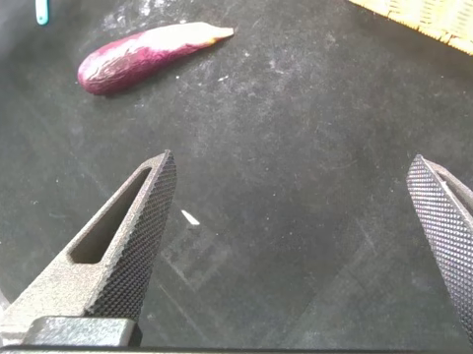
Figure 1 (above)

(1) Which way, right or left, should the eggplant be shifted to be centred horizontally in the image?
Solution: Right
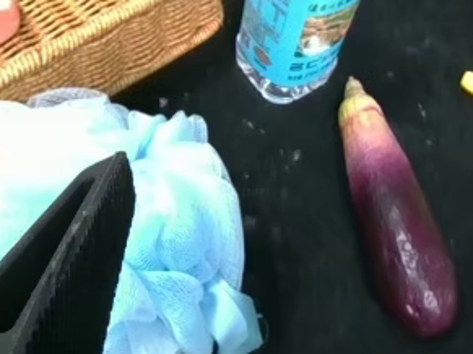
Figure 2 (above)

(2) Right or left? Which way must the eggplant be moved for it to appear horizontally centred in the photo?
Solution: Left
